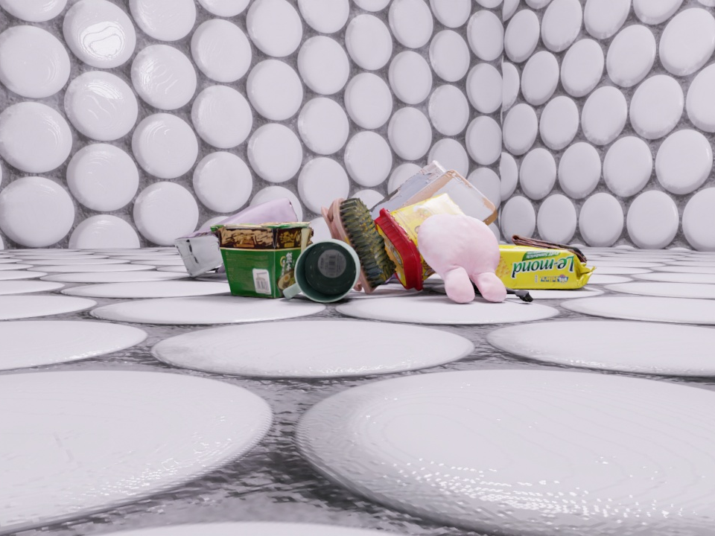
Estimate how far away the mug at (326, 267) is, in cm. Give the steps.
Opposite edges: (294, 270), (360, 270)
Actual size ≈ 9.1 cm
Apparent size = 360 − 294 = 66 px
Focal length ≈ 680 px
Depth = focal length × actual size / apparent size = 680 × 9.1 / 66 = 93.8 cm
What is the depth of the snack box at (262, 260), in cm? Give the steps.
Opposite edges: (211, 230), (312, 230)
Actual size ≈ 14.5 cm
Apparent size = 312 − 211 = 101 px
Depth = focal length × actual size / apparent size = 680 × 14.5 / 101 = 97.6 cm
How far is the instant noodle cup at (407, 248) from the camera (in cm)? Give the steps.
Opposite edges: (384, 208), (418, 290)
Actual size ≈ 13.7 cm
Apparent size = √((418 − 384)² + (290 − 208)²) = 89 px
Depth = focal length × actual size / apparent size = 680 × 13.7 / 89 = 104.7 cm
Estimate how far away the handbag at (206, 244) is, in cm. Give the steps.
Opposite edges: (182, 261), (294, 210)
Actual size ≈ 23.9 cm
Apparent size = √((294 − 182)² + (261 − 210)²) = 123 px
Depth = focal length × actual size / apparent size = 680 × 23.9 / 123 = 132.1 cm
